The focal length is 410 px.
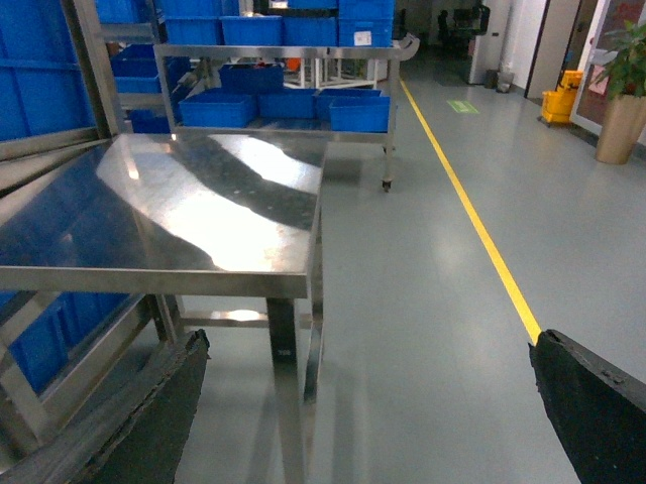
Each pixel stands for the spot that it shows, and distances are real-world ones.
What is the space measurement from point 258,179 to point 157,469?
28.82 inches

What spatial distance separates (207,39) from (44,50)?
67.53 inches

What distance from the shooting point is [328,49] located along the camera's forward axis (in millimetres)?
2351

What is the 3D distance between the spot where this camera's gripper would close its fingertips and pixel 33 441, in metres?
0.89

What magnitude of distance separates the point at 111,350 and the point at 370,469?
78.5cm

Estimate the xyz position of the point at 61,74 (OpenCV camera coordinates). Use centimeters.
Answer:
(-62.3, -41.3, 93.6)

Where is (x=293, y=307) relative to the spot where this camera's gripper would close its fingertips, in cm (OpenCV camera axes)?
(-5.7, 5.1, 43.3)

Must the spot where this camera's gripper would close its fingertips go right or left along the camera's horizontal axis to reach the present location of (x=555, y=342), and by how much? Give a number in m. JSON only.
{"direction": "right", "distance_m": 0.042}

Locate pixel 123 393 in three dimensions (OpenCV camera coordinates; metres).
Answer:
(-0.039, 0.027, 0.076)

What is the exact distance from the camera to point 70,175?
2.614ft

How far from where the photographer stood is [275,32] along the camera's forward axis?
2.38 m

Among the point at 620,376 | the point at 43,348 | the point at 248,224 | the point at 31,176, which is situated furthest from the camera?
the point at 43,348

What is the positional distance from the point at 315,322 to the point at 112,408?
1228mm

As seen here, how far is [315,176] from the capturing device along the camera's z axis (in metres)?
0.79

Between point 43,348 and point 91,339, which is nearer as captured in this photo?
point 43,348

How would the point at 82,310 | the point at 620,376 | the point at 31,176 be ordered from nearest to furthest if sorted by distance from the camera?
the point at 620,376
the point at 31,176
the point at 82,310

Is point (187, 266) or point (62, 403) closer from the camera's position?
point (187, 266)

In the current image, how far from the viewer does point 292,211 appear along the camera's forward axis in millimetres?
655

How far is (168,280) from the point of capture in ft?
1.67

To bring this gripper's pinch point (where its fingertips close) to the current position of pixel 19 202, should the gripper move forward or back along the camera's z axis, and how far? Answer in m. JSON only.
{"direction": "forward", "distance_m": 0.589}

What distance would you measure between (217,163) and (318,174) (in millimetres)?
226

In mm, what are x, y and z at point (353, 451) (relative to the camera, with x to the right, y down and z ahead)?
(67, 557, 1123)

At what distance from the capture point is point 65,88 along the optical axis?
0.95 m

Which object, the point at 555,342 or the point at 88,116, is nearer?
the point at 555,342

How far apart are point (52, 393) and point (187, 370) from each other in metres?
1.05

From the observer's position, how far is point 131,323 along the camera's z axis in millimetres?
1238

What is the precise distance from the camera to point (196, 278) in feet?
1.66
